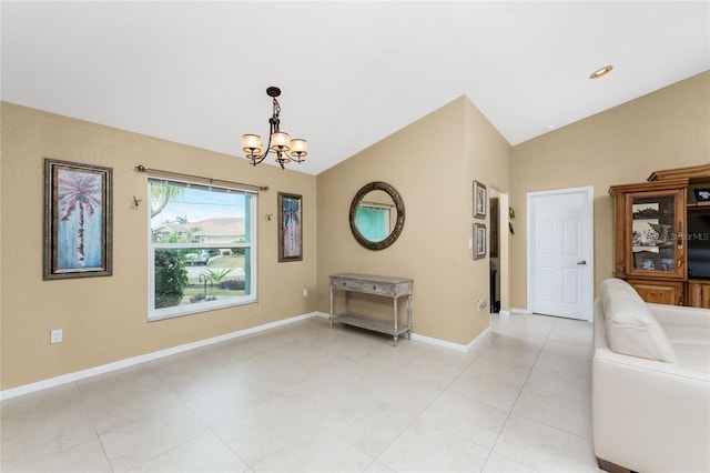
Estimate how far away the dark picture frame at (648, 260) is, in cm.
359.8
